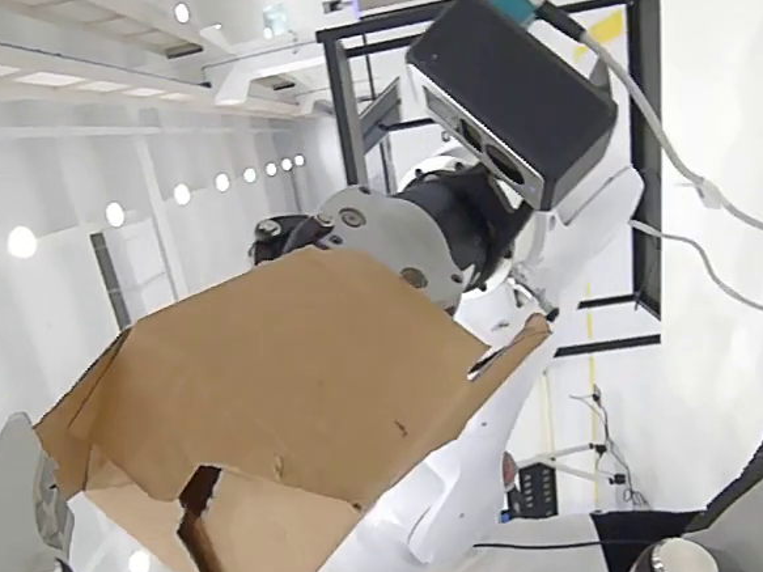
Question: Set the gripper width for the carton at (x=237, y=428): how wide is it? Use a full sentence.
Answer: The carton at (x=237, y=428) measures 8.2cm across.

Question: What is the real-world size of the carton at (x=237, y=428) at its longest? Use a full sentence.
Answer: Along its longest axis, the carton at (x=237, y=428) measures 12.3cm.

